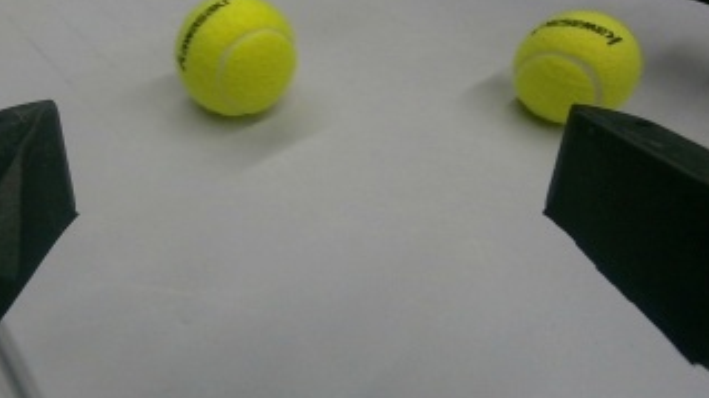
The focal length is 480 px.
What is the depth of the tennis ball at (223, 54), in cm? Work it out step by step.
Actual size ≈ 6.2 cm
Opposite edges: (176, 54), (294, 54)
Apparent size = 294 - 176 = 118 px
Distance from the camera = focal length * actual size / apparent size = 480 * 6.2 / 118 = 25.2 cm
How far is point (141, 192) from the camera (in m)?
0.231
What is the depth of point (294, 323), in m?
0.186
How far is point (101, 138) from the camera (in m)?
0.257
